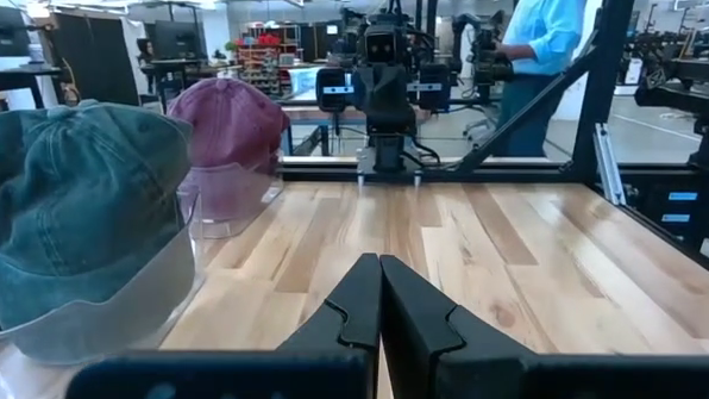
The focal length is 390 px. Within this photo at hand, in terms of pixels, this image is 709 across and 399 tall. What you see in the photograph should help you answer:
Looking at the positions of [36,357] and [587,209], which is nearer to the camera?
[36,357]

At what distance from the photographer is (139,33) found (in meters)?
3.592

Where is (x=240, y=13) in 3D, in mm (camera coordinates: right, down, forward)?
(-1037, -1691, 3521)

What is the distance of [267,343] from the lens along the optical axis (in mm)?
336

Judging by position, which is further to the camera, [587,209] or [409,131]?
[409,131]

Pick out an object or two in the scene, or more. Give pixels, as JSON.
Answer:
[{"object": "person", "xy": [543, 44]}]

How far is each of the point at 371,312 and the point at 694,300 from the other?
45.4 centimetres

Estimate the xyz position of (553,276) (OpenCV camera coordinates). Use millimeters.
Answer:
(218, 85, 420)

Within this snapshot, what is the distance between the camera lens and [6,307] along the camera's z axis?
31.9cm

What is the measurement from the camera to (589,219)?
54.9 cm

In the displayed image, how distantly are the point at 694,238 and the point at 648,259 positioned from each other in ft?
1.054

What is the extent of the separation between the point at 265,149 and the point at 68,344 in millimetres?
401

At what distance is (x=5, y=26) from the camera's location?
3.191 metres

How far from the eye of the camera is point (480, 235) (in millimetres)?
515

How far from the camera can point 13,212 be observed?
296 millimetres

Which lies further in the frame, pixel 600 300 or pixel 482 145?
pixel 482 145

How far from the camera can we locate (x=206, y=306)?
38.6cm

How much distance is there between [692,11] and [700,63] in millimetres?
2885
